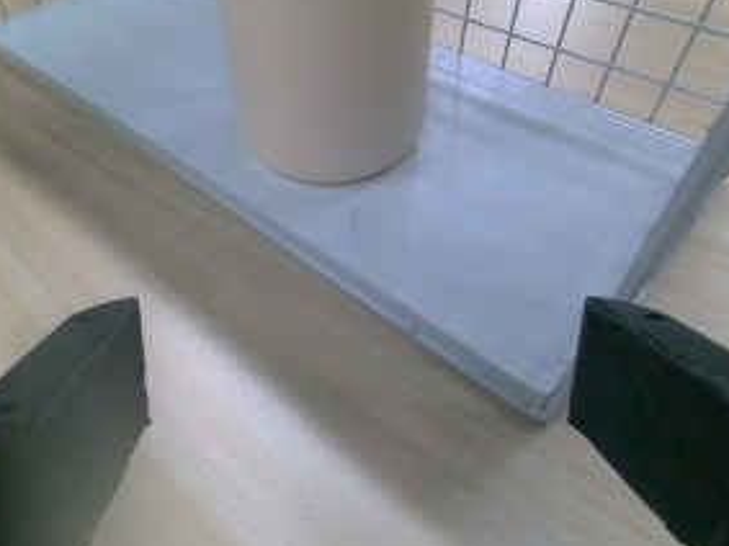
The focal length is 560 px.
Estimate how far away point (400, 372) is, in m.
0.20
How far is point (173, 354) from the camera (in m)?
0.21
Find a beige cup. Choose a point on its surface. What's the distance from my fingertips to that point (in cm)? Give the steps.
Where the fingertips would meet: pixel (352, 325), depth ~ 11.2 cm
Beige cup: pixel (325, 42), depth ~ 18.8 cm
Forward = object depth - fingertip depth = 18.8 - 11.2 = 7.6 cm
Right of the fingertips ~ -0.3 cm
Down from the fingertips ~ -9.1 cm
Straight-line distance = sqrt(forward**2 + right**2 + down**2) = sqrt(7.6**2 + (-0.3)**2 + (-9.1)**2) = 11.9 cm
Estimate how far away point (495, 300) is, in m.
0.20
